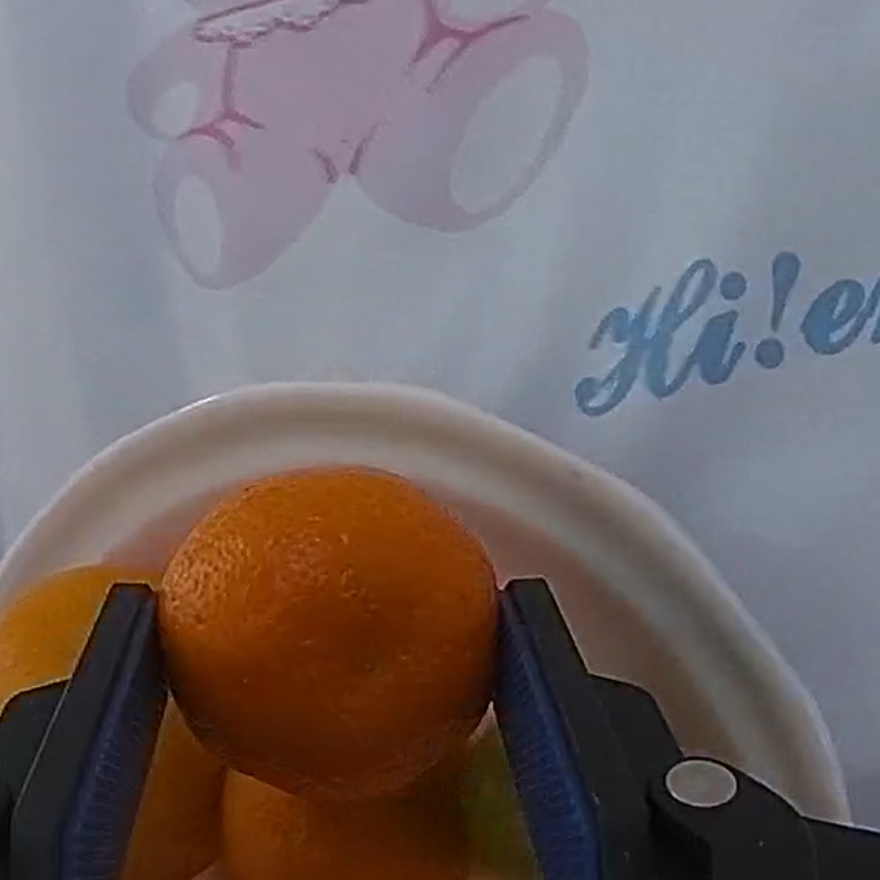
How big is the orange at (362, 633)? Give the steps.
True size ~ 4.0 cm
Endpoints: (162, 633), (493, 633)
Apparent size = 493 - 162 = 331 px
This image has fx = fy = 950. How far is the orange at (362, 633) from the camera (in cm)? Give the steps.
Distance = focal length * true size / apparent size = 950 * 4.0 / 331 = 11.5 cm
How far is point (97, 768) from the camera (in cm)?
8.2
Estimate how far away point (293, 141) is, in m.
0.195
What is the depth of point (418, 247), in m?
0.175
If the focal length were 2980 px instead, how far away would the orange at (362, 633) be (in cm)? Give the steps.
Distance = focal length * true size / apparent size = 2980 * 4.0 / 331 = 36.0 cm
